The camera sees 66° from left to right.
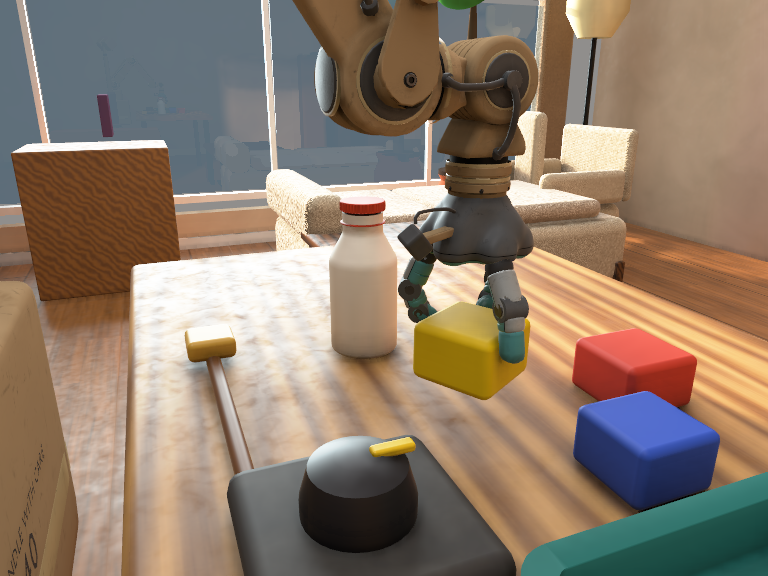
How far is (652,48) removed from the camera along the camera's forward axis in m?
4.624

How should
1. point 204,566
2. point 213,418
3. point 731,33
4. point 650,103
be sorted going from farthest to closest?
1. point 650,103
2. point 731,33
3. point 213,418
4. point 204,566

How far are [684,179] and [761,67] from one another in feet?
2.981

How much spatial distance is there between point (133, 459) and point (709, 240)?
4642 millimetres

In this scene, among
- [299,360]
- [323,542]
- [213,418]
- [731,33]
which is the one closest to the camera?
[323,542]

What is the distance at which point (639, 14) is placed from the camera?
15.427 ft

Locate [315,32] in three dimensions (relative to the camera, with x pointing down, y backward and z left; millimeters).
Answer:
(-185, -429, 50)

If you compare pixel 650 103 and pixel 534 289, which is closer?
pixel 534 289

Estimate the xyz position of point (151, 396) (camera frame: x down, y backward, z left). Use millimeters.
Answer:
(126, -684, 269)

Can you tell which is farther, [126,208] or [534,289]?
[126,208]

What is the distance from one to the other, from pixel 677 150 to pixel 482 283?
13.623 feet

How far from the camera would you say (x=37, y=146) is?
325.9 centimetres

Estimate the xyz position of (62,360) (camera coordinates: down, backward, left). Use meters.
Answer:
(0.312, -2.541, 1.383)

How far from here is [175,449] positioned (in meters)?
0.584

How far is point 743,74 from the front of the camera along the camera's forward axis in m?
3.958

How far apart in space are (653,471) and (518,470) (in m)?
0.119

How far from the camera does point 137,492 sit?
523 mm

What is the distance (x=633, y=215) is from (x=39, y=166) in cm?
436.2

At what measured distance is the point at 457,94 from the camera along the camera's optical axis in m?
0.473

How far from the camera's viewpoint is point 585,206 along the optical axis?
330.5 cm

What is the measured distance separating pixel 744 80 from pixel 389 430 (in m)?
4.396

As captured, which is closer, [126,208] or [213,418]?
[213,418]

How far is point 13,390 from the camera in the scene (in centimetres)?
44.4
